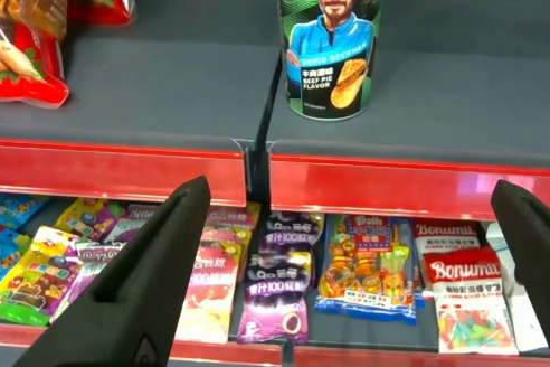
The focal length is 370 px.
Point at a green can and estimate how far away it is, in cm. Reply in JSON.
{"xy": [329, 57], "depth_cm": 22.9}
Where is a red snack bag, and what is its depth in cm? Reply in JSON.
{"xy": [13, 50], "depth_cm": 26.9}
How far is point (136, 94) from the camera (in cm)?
28.5
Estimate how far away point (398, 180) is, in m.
0.24
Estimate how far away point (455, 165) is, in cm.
24.5
